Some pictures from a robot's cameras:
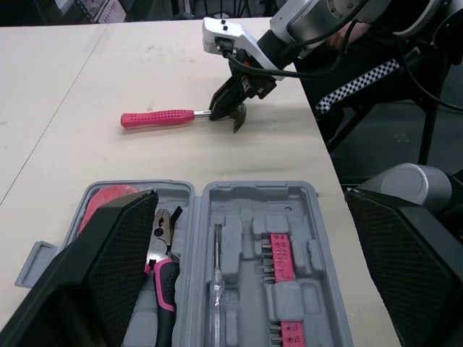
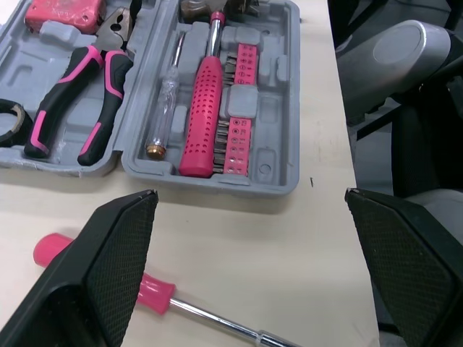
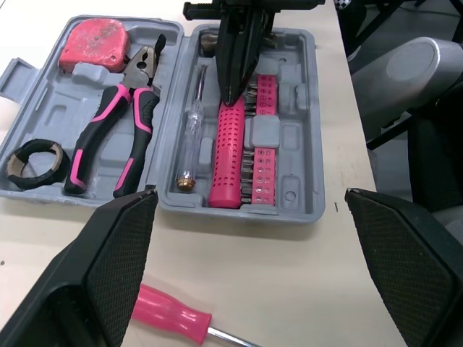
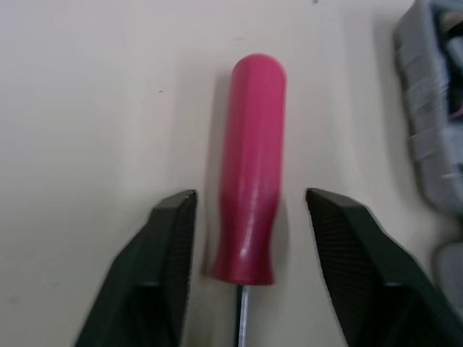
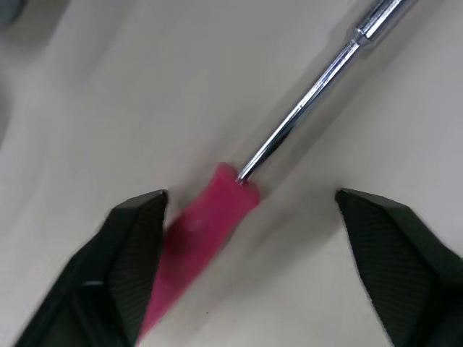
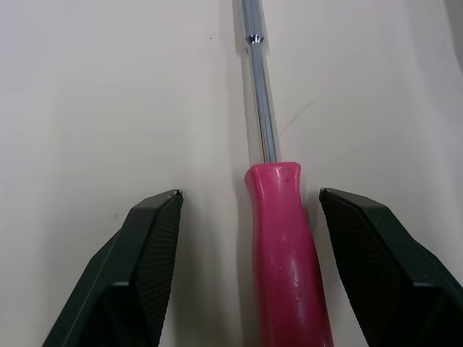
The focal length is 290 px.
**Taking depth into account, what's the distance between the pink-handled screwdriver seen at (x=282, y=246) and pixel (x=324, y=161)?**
1.6 in

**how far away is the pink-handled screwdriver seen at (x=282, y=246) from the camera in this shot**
3.3 in

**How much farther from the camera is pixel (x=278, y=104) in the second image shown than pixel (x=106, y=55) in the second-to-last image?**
5.2 in

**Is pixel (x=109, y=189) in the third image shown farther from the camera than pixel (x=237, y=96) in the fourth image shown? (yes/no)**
Yes

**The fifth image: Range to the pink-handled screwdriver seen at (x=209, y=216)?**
4.0 in

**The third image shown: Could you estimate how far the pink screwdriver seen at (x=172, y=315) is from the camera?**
7.1 in

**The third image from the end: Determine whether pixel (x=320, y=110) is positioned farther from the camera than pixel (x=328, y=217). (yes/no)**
Yes

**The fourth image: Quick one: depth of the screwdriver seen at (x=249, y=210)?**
3.7 in

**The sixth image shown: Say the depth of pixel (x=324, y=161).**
4.2 in

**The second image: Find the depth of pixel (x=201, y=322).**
6.7 in

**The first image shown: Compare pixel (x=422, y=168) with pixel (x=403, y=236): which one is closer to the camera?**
Pixel (x=403, y=236)

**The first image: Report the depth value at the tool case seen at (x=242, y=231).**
11.5 in

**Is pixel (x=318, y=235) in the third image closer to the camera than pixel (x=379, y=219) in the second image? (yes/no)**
No

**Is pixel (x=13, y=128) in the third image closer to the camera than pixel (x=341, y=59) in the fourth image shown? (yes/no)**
No

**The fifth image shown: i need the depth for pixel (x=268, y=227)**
4.2 in

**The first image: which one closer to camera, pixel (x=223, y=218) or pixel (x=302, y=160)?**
Pixel (x=223, y=218)

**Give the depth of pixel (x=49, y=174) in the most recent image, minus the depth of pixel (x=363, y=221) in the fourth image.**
1.2 in

